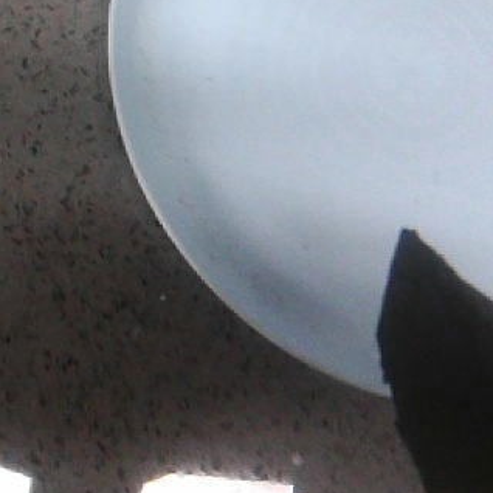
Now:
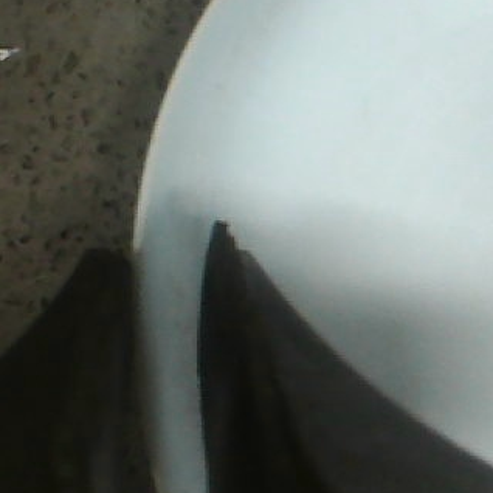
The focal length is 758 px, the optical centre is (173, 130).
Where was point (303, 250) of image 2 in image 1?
[246, 43]
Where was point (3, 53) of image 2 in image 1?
out of view
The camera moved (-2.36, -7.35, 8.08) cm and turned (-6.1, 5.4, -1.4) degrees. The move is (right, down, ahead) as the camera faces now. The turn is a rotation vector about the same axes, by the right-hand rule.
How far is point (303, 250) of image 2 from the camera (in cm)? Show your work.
Match in image 1: (246, 43)
Lens distortion: small
With the camera's turn undone = (246, 43) rotated by (6.1, -5.4, 1.4) degrees = (178, -39)
Parallax in y = -39 - 250 = -289 px
Pixels from centre = -39 - 130 = -169 px
Depth = (focal length · move down - pixels from centre · move ahead) / parallax = (758 · (-7.35) - (-169) · 8.08) / (-289) = (-5571.3 - (-1365.52)) / (-289) = -4205.78 / (-289) = 14.6 cm
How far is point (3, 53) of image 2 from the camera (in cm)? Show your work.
Match in image 1: out of view, so can't triangulate
Depth by eye ≈ 14.2 cm
